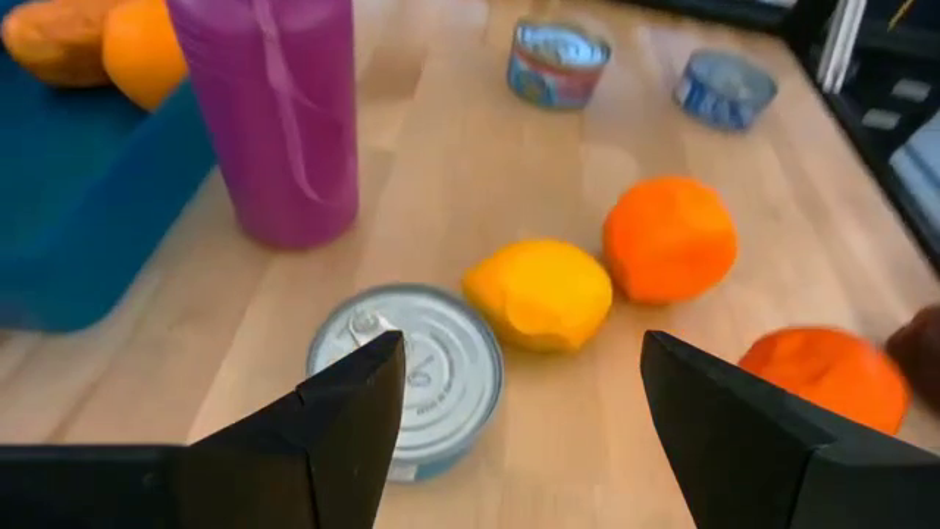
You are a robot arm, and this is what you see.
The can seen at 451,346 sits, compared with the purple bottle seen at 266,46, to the right in the photo.
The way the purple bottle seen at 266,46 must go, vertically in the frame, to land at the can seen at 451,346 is down.
